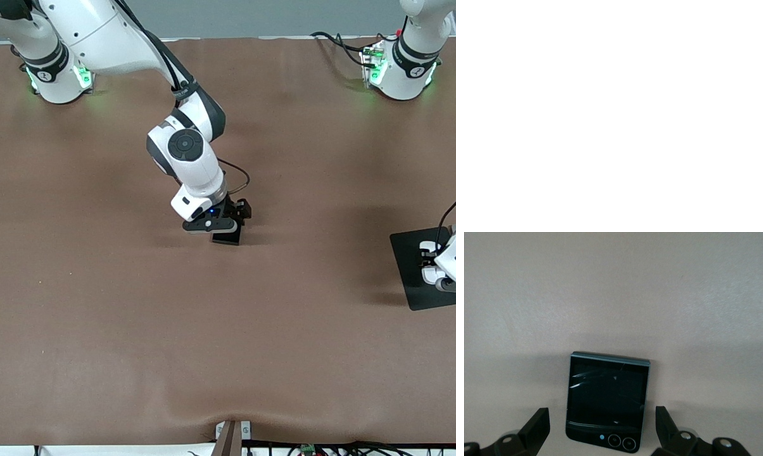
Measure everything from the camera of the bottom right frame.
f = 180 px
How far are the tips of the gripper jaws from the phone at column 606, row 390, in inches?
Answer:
0.9
